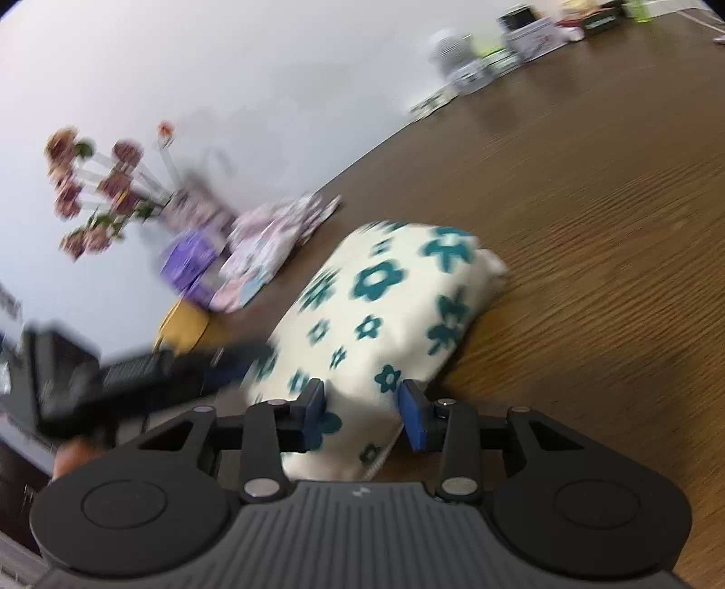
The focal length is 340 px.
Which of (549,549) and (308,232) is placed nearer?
(549,549)

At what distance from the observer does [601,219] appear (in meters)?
0.166

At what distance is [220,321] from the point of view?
59.1 centimetres

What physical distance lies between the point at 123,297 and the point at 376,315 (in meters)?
1.339

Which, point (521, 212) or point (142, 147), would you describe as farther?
point (142, 147)

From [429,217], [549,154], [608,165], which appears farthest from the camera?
[429,217]

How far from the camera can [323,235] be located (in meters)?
0.486

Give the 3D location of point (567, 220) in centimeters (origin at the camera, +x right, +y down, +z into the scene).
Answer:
(13.4, -5.6, 18.7)

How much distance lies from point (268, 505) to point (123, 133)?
3.270 ft

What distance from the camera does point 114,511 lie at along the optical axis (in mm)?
39

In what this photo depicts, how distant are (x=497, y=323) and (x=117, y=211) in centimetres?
76.8

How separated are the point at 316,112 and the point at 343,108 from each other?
0.058 m

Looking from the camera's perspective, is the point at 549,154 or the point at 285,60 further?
the point at 285,60

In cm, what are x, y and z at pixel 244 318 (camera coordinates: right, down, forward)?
(-18.0, 1.8, 49.8)

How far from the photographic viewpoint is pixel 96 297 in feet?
3.684

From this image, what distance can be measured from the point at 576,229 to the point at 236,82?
2.363ft

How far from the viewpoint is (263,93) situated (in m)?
0.600

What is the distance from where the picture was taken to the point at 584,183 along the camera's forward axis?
193mm

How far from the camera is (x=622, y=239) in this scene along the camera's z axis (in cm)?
14.7

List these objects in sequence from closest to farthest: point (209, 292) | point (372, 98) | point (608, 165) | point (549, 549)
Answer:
point (549, 549) < point (608, 165) < point (372, 98) < point (209, 292)

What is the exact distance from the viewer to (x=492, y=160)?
29.9 centimetres

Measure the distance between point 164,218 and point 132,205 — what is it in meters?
0.097

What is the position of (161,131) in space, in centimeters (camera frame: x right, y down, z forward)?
(-41.6, -36.2, 54.1)
